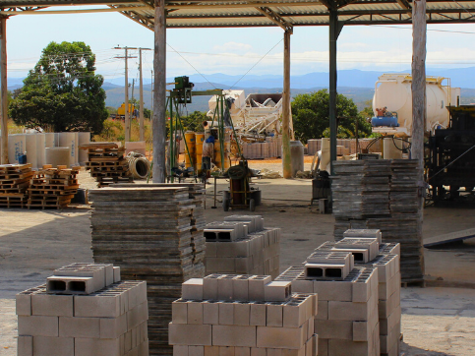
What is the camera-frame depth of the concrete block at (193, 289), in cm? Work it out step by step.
Edge pixels: (192, 278), (192, 300)
True size parallel to the image plane ~ 18.6 cm
Size in pixels = 300 - 278 = 22 px
Focal length ~ 720 px
Distance = focal length * true size / size in pixels = 720 * 18.6 / 22 = 608.7 cm
